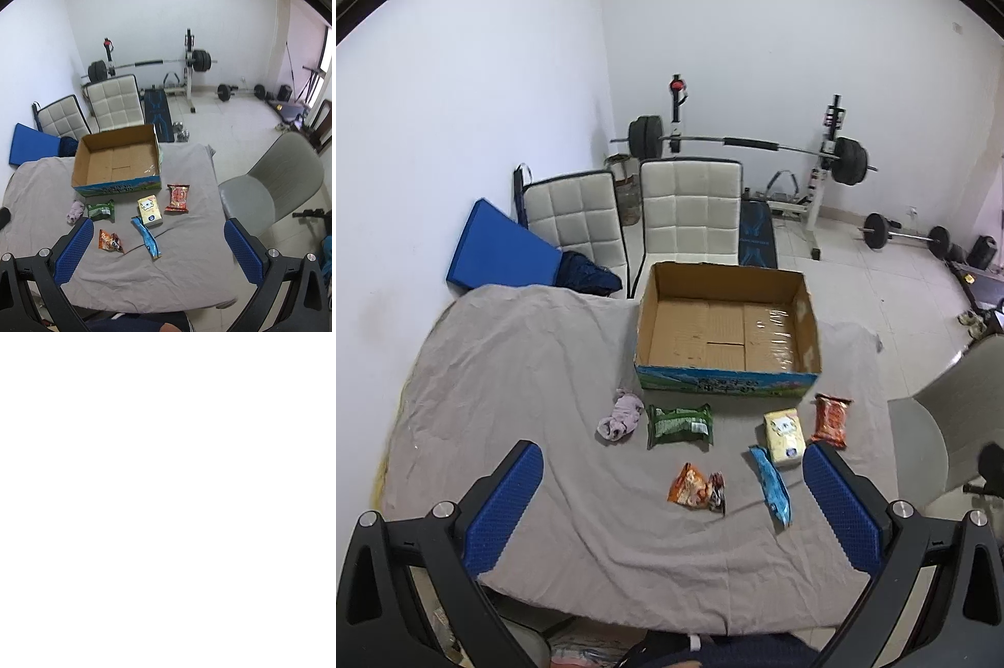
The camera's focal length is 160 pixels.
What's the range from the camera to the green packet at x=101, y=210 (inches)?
about 20.6 in

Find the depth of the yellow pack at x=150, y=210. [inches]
about 20.3 in

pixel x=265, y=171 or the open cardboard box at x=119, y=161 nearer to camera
the open cardboard box at x=119, y=161

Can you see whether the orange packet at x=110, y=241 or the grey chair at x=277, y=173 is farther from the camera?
the grey chair

